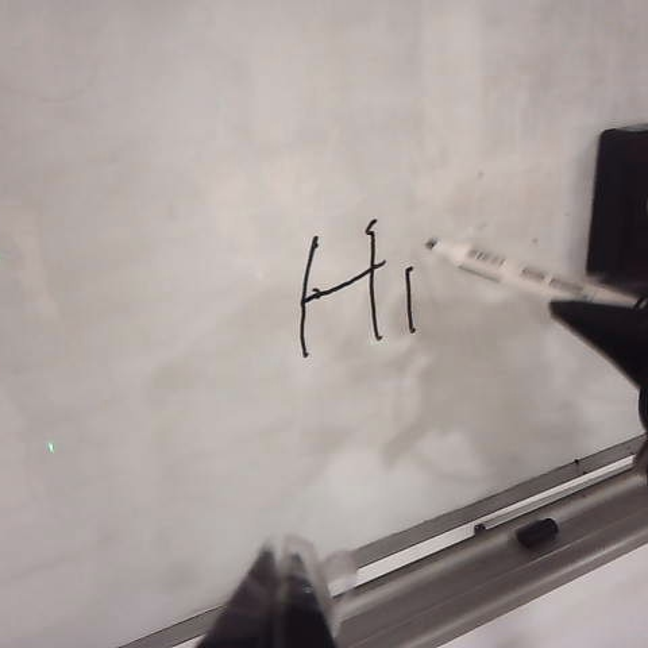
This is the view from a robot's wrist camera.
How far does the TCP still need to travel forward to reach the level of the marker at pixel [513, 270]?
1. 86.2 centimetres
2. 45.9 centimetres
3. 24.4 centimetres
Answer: 3
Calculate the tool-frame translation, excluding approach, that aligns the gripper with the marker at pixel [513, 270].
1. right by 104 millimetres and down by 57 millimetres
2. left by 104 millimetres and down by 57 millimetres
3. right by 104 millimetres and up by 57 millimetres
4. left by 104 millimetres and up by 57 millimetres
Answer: 1
